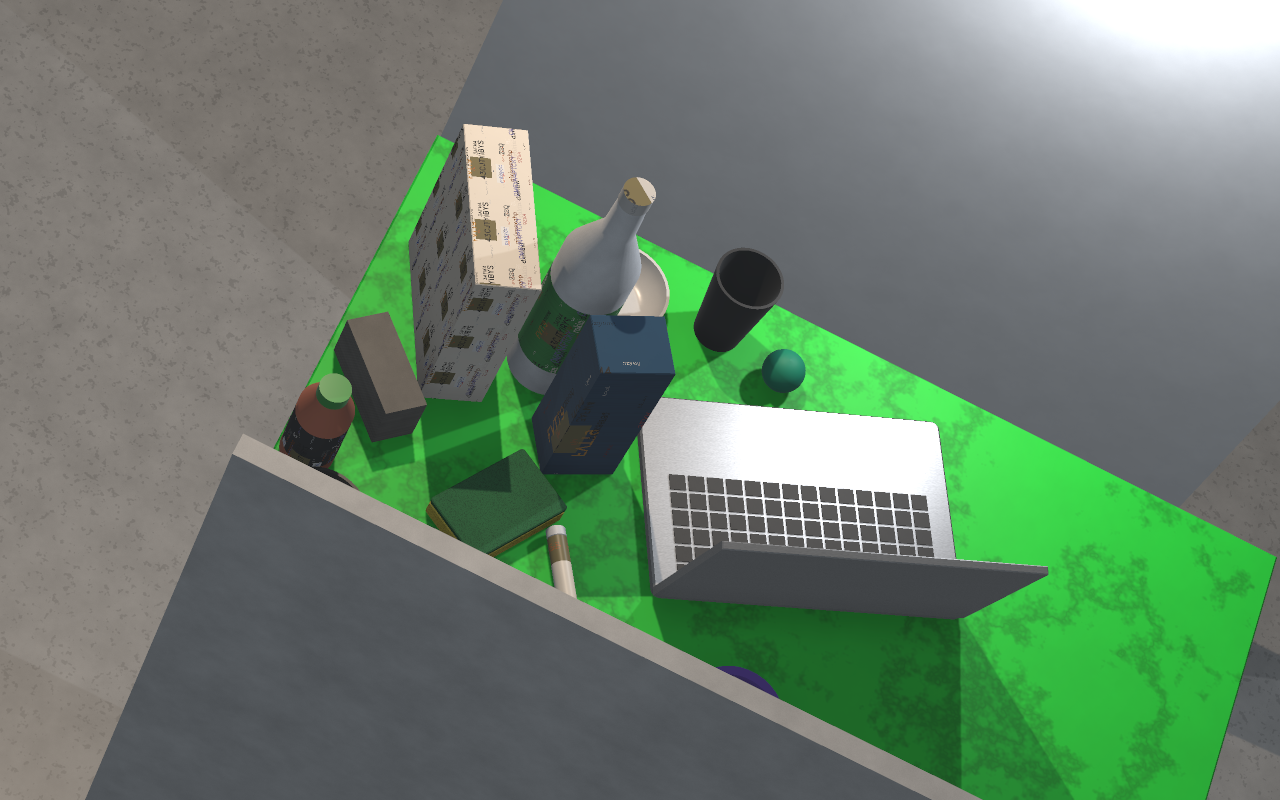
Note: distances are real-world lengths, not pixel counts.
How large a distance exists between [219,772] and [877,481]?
71.8cm

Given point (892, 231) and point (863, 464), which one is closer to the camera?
point (863, 464)

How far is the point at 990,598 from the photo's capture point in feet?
10.183

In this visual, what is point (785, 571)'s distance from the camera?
9.837 ft

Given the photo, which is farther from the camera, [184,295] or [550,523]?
[184,295]

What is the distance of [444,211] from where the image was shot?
3088 millimetres

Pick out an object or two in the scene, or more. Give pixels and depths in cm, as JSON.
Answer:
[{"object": "box", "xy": [474, 263], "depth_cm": 297.2}]

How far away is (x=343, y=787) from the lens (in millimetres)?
2854

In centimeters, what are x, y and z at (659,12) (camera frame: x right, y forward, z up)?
(2.1, 354.1, 41.1)

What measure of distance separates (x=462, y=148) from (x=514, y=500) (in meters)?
0.327

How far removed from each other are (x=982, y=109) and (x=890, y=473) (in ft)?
1.519

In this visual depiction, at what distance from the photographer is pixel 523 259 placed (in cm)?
299.0

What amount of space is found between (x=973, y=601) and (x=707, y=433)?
0.993 feet

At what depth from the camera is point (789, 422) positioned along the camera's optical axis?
10.602ft

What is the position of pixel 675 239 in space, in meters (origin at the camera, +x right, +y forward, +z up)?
(0.041, 3.829, 0.184)

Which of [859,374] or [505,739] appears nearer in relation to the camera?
[505,739]

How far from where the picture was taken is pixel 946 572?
300.2 cm

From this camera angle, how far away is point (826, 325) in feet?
12.650
